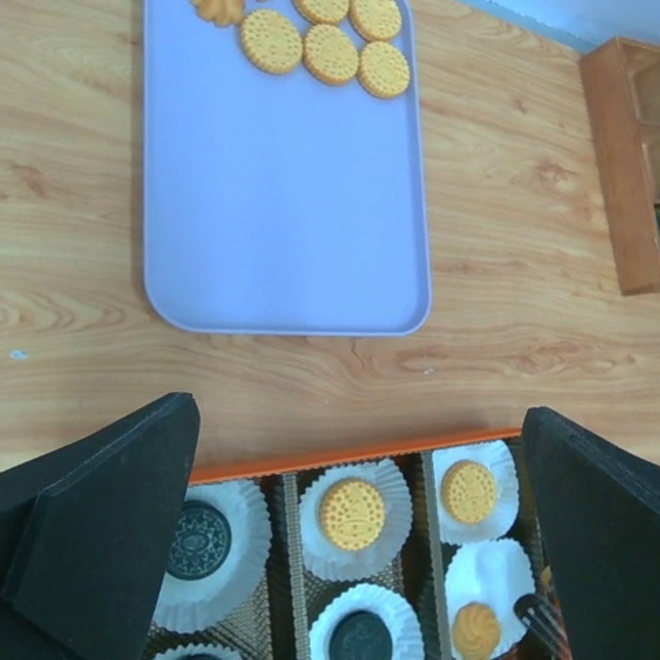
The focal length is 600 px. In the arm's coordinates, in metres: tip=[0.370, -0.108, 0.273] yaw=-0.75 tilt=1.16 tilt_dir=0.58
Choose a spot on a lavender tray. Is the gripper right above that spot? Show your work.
Lavender tray: pixel (288, 206)
Going straight down, the gripper lands at: (156, 442)
Offset right in the picture ≈ 0.075 m
Offset up in the picture ≈ 0.174 m
Picture right, in the arm's axes = (cos(yaw), sin(yaw)) = (cos(-0.75), sin(-0.75)) = (0.732, -0.682)
Picture up, in the arm's axes = (-sin(yaw), cos(yaw)) = (0.682, 0.732)
Move = offset right × picture right + offset up × picture up = 0.075 × (0.732, -0.682) + 0.174 × (0.682, 0.732) = (0.174, 0.076) m
Target = tip + move = (0.370, -0.108) + (0.174, 0.076) = (0.544, -0.032) m
Distance to move = √(0.174² + 0.076²) = 0.190 m
Lined up (within 0.02 m)? 0.190 ≥ 0.02, so no
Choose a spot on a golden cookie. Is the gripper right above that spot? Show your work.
Golden cookie: pixel (352, 514)
Going straight down, the gripper lands at: (156, 442)
Offset right in the picture ≈ 0.134 m
Offset up in the picture ≈ -0.044 m
Picture right, in the arm's axes = (cos(yaw), sin(yaw)) = (cos(-0.75), sin(-0.75)) = (0.732, -0.682)
Picture up, in the arm's axes = (-sin(yaw), cos(yaw)) = (0.682, 0.732)
Move = offset right × picture right + offset up × picture up = 0.134 × (0.732, -0.682) + (-0.044) × (0.682, 0.732) = (0.068, -0.124) m
Target = tip + move = (0.370, -0.108) + (0.068, -0.124) = (0.438, -0.232) m
Distance to move = √(0.068² + (-0.124)²) = 0.141 m
Lined up (within 0.02 m)? 0.141 ≥ 0.02, so no
